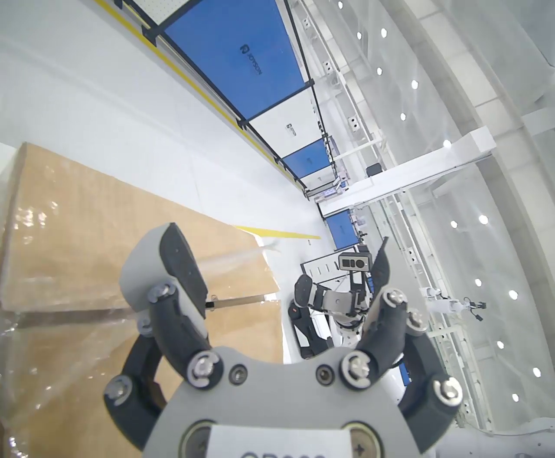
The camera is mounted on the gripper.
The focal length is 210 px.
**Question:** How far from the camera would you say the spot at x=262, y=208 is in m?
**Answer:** 2.72

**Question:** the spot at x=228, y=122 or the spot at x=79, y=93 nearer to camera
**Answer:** spot at x=79, y=93

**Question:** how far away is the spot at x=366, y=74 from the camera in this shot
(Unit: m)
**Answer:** 6.75

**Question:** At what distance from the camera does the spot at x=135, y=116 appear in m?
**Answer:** 1.23

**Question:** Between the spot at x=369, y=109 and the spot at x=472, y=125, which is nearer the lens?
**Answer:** spot at x=472, y=125

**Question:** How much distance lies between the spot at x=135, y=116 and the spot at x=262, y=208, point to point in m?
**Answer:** 1.69

